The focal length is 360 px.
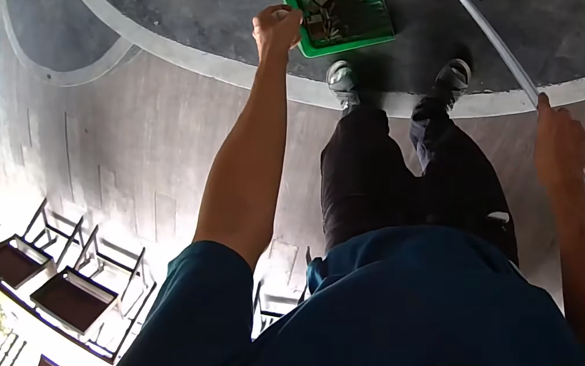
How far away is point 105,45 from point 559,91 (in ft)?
6.651

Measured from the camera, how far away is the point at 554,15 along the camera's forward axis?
2.929 ft

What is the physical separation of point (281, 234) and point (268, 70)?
5.512 ft

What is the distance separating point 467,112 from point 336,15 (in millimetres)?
577

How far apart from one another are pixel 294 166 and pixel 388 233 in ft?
4.461

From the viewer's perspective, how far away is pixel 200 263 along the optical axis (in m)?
0.251

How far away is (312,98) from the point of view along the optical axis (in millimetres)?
1249

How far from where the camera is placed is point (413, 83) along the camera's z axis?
1.153 m

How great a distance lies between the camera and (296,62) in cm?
123.2

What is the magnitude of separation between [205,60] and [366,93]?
61.8 cm

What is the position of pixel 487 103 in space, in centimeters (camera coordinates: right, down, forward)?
(68.9, -29.0, 111.9)

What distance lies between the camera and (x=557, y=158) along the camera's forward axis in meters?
0.332

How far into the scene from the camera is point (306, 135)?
168.4 cm

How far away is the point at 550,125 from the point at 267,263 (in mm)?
1972

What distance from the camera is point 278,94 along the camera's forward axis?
1.382 ft

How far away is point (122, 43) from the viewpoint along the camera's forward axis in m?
1.550

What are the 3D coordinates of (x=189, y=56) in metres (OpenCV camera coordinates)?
(-0.421, -0.480, 1.295)

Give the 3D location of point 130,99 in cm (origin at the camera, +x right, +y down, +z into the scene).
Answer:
(-94.9, -45.2, 186.0)
